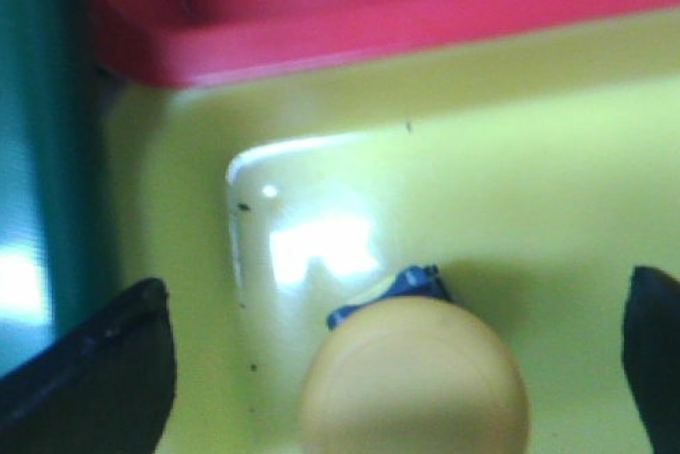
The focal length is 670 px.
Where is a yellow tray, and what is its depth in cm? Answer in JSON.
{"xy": [540, 164], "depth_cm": 18.7}
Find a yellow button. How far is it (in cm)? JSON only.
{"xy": [416, 397], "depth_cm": 10.7}
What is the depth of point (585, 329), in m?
0.182
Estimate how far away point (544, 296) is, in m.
0.183
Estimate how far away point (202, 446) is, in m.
0.165
